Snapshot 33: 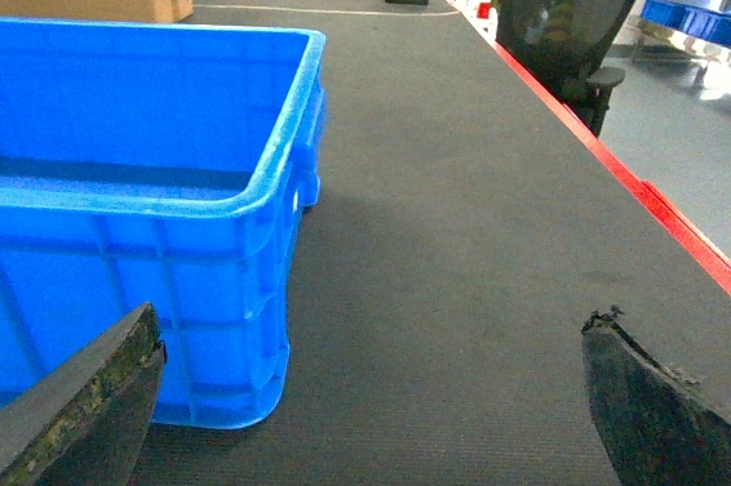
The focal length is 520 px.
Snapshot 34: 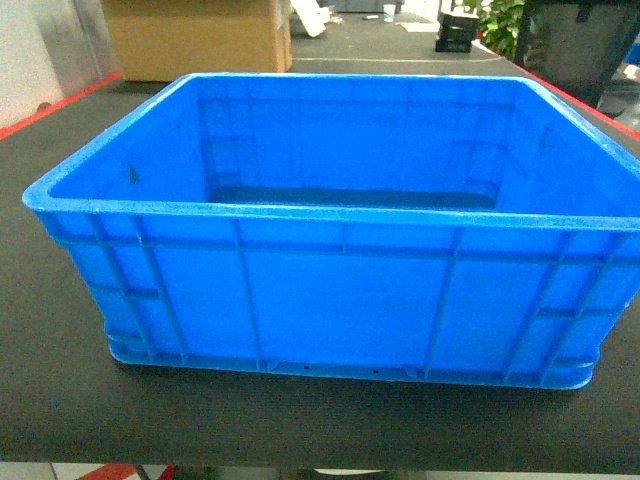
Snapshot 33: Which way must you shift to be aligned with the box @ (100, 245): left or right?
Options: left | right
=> left
